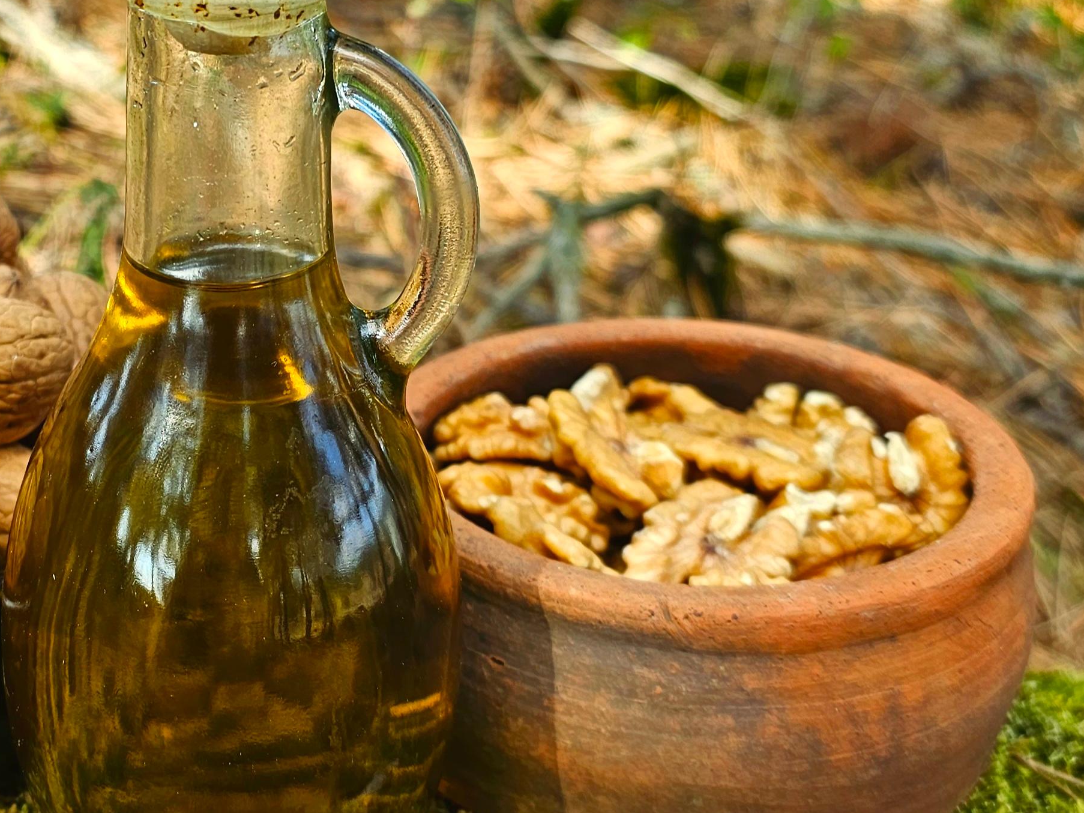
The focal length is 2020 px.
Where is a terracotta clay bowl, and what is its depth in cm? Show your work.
Pixel: (733, 666)
Opposite edges: (463, 644), (1029, 640)
Apparent size = √((1029 - 463)² + (644 - 640)²) = 566 px
Physical size ≈ 10.0 cm
Distance from the camera = focal length × physical size / apparent size = 2020 × 10.0 / 566 = 35.7 cm
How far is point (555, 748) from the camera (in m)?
0.36
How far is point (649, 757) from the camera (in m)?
0.35
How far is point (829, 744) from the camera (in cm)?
35.0
